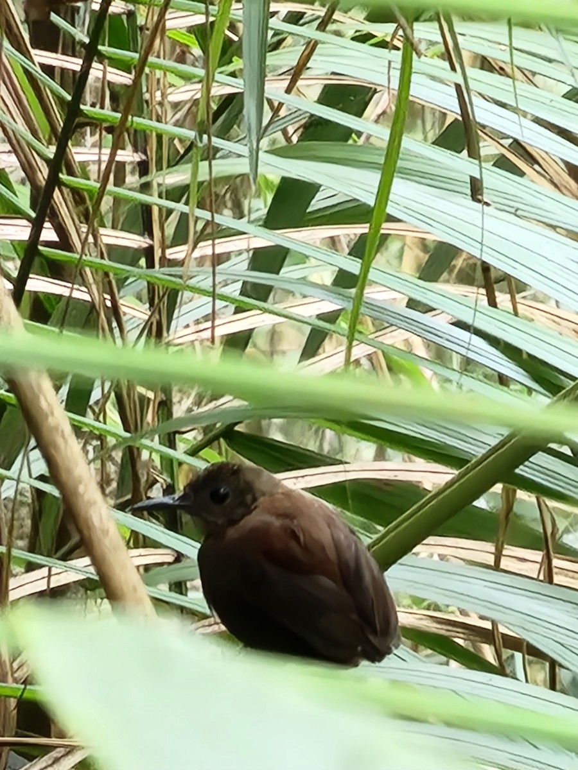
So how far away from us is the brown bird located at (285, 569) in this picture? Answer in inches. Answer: The camera is 22.1 in from the brown bird located at (285, 569).
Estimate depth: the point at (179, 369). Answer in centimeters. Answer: Its depth is about 25.8 cm.
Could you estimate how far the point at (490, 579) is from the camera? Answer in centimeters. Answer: The depth is 53.5 cm.
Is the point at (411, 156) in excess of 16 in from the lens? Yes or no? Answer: yes
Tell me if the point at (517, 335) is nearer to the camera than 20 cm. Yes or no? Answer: no
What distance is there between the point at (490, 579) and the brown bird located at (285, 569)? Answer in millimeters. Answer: My estimate is 76 mm.
